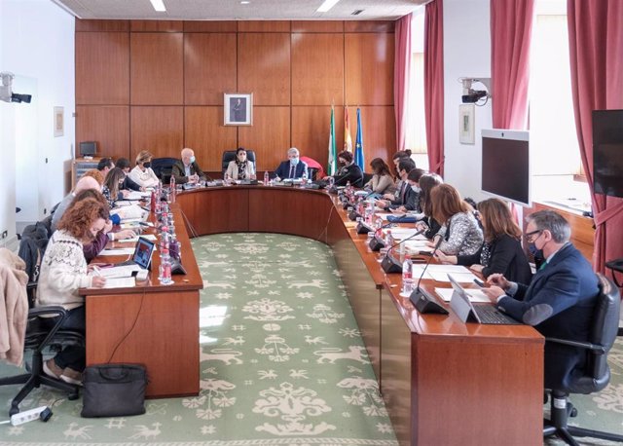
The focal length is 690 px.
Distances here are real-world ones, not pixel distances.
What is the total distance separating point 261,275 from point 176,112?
5.55 m

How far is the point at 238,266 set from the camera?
7.58 metres

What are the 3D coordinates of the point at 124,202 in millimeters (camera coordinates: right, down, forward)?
(-2024, -226, 7473)

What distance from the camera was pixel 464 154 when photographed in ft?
28.8

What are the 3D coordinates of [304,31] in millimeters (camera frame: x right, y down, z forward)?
(-124, -3246, 11742)

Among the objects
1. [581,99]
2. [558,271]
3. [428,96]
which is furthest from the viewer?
[428,96]

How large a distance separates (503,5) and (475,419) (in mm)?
5529

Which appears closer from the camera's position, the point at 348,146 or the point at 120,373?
the point at 120,373

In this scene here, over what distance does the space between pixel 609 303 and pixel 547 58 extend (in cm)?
545

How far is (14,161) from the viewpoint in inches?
345

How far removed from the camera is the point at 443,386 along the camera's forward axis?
295 centimetres

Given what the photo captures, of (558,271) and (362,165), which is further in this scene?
(362,165)

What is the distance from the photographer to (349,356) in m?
4.71

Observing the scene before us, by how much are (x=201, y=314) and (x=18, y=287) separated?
238cm

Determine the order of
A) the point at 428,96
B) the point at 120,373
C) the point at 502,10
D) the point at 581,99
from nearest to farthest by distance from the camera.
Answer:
the point at 120,373 → the point at 581,99 → the point at 502,10 → the point at 428,96

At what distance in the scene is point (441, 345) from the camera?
296cm

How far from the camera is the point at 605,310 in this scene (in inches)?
122

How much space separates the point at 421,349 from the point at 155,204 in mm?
4609

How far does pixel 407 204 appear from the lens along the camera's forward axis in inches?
289

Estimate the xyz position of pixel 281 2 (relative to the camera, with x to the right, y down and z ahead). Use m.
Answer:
(-0.42, -3.13, 9.81)

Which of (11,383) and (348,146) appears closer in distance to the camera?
(11,383)

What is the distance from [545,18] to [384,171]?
99.5 inches

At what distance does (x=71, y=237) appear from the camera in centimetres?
392
